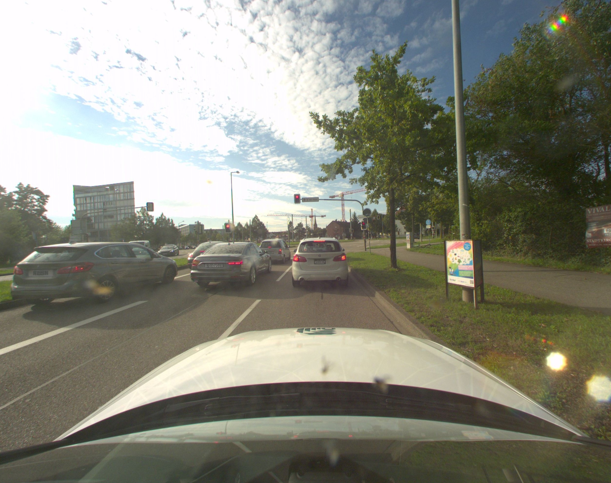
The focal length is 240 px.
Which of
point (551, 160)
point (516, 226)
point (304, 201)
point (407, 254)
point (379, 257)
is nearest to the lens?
point (551, 160)

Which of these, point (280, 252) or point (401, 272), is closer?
point (401, 272)

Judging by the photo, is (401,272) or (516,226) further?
(516,226)

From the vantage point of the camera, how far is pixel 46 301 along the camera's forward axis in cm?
632

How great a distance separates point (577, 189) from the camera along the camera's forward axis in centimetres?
755

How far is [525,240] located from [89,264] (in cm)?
1425

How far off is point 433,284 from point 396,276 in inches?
51.6

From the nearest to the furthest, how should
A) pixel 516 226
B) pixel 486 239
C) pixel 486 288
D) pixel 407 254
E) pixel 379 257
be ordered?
1. pixel 486 288
2. pixel 516 226
3. pixel 486 239
4. pixel 379 257
5. pixel 407 254

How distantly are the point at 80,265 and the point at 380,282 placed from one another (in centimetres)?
773

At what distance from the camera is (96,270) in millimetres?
6097

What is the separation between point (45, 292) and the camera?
18.4 ft

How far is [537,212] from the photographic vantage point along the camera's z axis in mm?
8353

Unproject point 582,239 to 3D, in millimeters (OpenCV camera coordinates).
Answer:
(8393, -60, 6910)

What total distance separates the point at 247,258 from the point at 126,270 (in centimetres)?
333

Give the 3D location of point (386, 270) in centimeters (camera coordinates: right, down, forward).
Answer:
(308, 108, 895)

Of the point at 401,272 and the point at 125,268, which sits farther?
the point at 401,272

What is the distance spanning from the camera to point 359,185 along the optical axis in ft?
27.7

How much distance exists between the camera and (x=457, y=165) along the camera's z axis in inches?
181

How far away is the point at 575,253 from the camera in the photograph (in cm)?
721

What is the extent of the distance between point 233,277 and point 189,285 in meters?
1.35

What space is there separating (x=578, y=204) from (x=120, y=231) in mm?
79219

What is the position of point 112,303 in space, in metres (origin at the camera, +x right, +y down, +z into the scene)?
(-4.91, 1.56, 6.26)

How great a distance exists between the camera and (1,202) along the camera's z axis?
48498mm
